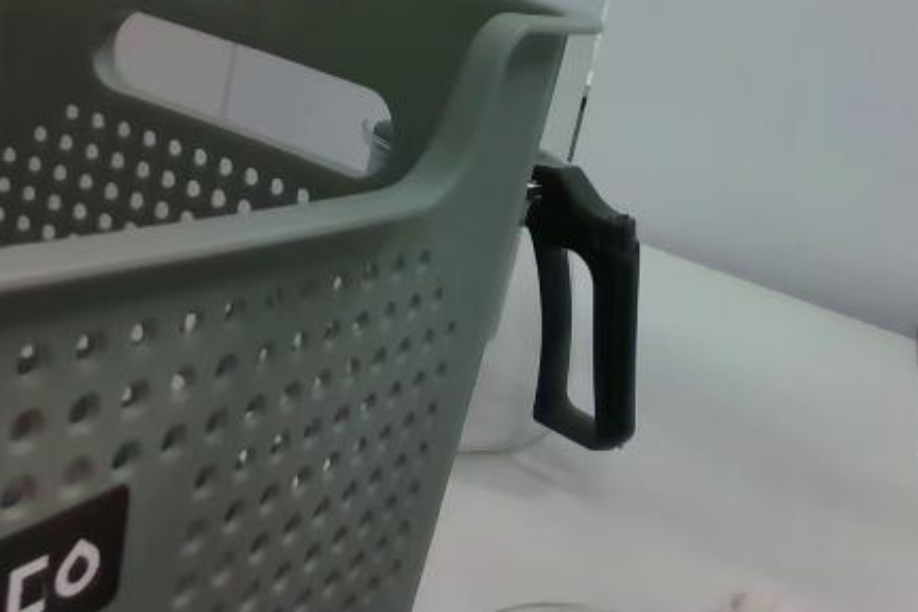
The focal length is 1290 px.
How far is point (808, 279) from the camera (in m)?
0.86
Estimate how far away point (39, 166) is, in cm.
41.3
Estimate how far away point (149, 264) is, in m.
0.18
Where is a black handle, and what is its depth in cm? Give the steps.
Pixel: (568, 215)
Edges: (579, 169), (591, 449)
Apparent size = √((591 - 579)² + (449 - 169)²) = 280 px
Actual size ≈ 10.7 cm
Depth = focal length × actual size / apparent size = 1290 × 10.7 / 280 = 49.3 cm
